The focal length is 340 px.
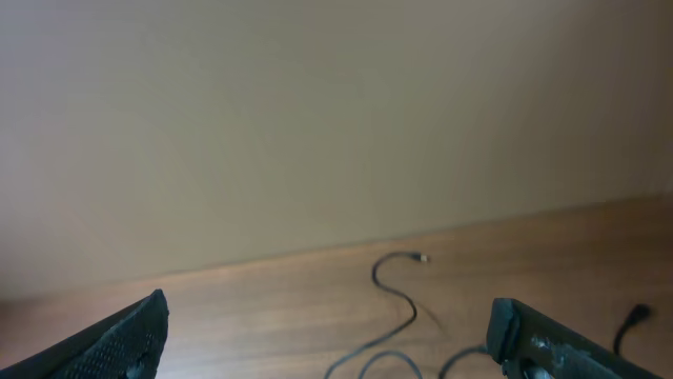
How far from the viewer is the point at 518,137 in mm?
589

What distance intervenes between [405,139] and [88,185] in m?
0.61

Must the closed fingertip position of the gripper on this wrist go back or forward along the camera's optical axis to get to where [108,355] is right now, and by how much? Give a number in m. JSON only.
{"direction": "back", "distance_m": 0.024}

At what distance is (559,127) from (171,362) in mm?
808

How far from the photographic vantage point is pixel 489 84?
531 millimetres

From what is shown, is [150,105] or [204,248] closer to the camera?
[150,105]

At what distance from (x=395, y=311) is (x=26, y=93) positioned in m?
0.70

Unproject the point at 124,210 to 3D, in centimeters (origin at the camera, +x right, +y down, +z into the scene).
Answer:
(-42.7, 4.4, 69.3)

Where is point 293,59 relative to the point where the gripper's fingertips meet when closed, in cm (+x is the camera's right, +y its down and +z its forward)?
(-5.8, -22.6, 41.1)

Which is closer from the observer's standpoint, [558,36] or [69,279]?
[558,36]

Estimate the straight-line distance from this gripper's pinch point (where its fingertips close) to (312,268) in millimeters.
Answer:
641

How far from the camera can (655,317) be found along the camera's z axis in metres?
0.49

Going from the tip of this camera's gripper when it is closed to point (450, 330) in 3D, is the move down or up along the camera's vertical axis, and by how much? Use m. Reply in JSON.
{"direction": "down", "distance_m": 0.194}

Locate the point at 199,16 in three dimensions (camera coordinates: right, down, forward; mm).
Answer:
(-185, -237, 466)

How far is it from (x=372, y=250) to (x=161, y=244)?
0.47 metres

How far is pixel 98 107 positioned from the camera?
552 millimetres

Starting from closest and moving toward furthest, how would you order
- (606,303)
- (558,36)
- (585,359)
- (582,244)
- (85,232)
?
1. (585,359)
2. (558,36)
3. (606,303)
4. (582,244)
5. (85,232)

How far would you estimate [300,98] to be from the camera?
0.55 meters

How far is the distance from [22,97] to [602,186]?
103.3 centimetres

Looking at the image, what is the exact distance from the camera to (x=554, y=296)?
550mm

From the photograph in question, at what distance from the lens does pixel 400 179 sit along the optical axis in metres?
0.65

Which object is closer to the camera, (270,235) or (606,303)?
(606,303)

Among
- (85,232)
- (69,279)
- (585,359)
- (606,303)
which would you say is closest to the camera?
(585,359)

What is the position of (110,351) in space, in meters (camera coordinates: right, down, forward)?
(-0.047, 0.034, 0.071)

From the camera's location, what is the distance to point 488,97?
1.786 ft

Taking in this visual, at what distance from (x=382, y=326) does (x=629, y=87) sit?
0.55 metres

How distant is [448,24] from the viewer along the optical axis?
0.47 m
